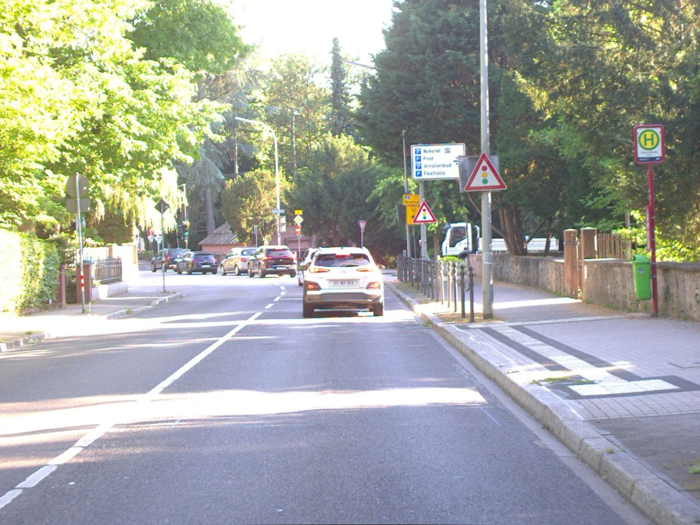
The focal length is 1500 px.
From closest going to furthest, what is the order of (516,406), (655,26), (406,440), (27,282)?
(406,440) < (516,406) < (655,26) < (27,282)

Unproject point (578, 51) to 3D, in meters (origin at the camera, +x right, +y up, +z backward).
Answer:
(4.39, 4.02, -28.78)

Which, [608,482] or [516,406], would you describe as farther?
[516,406]

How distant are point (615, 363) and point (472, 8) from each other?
4112cm

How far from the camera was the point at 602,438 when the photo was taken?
11401 millimetres

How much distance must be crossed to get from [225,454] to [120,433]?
1605mm

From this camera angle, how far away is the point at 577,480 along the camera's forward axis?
10.1 metres

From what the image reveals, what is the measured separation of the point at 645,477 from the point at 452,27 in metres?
46.4

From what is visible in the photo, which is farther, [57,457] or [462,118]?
[462,118]

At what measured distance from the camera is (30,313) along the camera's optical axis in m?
35.7

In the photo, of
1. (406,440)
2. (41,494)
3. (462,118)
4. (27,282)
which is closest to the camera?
(41,494)

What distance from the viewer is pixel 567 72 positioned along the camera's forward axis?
101ft

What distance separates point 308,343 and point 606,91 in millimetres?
9807

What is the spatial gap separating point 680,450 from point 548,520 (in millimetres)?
2290

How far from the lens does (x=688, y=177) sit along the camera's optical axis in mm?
27691

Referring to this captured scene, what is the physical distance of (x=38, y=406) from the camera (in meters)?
15.6

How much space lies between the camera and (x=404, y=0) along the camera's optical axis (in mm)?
61386

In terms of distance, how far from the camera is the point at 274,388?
17.0 meters

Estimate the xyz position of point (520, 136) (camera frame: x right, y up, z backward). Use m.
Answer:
(5.81, 4.28, -51.06)

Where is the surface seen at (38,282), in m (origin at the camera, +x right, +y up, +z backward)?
(-7.55, -0.49, -36.40)

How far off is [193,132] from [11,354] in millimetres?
23577

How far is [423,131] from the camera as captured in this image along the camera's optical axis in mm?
60619

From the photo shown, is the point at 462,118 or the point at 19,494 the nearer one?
the point at 19,494
